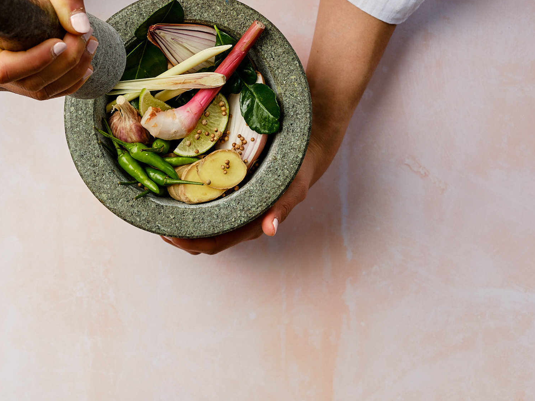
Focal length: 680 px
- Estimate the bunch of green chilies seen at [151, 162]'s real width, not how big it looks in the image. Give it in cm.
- 5.8 cm
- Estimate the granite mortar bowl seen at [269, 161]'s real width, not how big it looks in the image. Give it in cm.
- 21.1 cm
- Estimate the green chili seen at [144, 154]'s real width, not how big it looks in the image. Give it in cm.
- 1.4 cm
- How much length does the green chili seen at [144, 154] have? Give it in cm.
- 8.2 cm
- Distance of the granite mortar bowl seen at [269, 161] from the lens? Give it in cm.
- 58.1 cm
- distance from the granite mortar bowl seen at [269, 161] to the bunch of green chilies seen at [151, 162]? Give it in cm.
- 10.2 cm
